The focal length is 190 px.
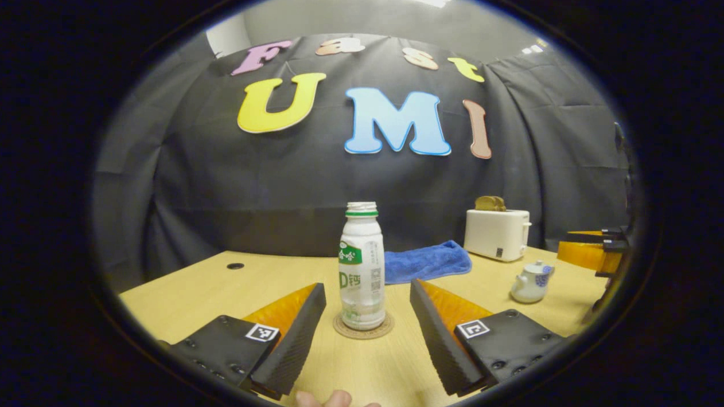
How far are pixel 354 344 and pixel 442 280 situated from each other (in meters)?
0.29

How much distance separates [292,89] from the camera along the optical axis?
1.841ft

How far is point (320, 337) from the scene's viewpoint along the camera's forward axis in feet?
0.68

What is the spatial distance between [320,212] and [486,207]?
22.44 inches

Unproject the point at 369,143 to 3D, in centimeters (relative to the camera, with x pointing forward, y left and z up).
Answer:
(58.1, -2.3, 22.6)

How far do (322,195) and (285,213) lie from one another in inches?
5.90

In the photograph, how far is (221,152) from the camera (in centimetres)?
55.8

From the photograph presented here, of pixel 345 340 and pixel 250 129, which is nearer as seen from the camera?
pixel 345 340

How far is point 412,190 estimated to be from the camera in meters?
0.61

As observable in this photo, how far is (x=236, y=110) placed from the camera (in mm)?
546

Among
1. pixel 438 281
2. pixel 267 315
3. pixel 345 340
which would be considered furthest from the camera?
pixel 438 281

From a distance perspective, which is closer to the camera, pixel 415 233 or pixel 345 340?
pixel 345 340

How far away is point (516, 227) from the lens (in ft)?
1.35

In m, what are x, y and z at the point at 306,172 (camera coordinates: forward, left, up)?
(0.589, 0.184, 0.116)

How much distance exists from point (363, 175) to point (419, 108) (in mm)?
372

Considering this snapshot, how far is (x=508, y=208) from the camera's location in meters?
0.67

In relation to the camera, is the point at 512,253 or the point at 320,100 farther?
the point at 320,100

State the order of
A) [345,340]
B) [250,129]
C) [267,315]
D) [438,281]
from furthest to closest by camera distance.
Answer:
[250,129] > [438,281] > [345,340] > [267,315]

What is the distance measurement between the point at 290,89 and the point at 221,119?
1.121 ft

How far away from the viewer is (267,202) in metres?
0.59

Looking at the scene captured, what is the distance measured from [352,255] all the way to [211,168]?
29.20 inches

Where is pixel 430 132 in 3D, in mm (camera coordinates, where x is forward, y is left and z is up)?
(596, -247, 293)

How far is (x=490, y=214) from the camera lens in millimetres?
498
